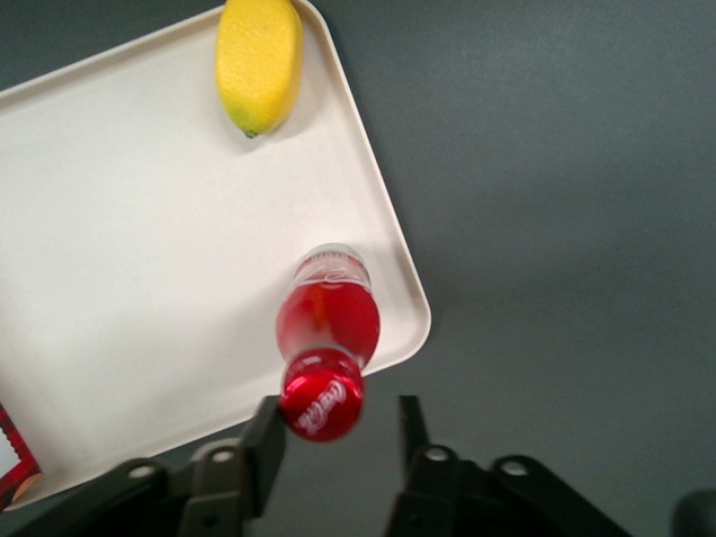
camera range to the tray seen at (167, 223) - 29.7 cm
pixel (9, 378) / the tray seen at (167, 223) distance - 16.0 cm
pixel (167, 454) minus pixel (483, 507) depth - 22.8 cm
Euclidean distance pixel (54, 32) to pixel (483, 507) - 34.9 cm
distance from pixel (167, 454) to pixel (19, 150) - 23.3 cm
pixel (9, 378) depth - 30.7 cm
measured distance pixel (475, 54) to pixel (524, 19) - 4.0 cm
